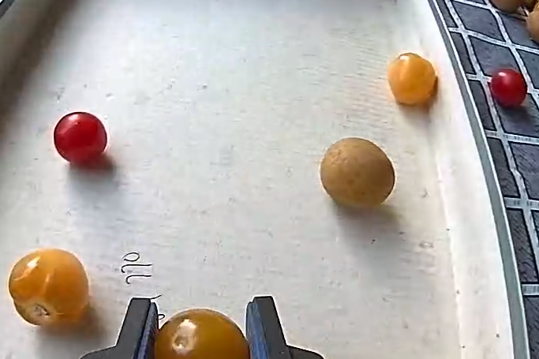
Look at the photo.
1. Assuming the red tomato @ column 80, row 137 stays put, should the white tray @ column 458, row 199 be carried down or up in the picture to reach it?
up
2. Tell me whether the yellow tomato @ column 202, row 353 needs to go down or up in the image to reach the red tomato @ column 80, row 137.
up
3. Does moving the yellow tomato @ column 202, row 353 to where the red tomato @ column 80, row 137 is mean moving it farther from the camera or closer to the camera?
farther
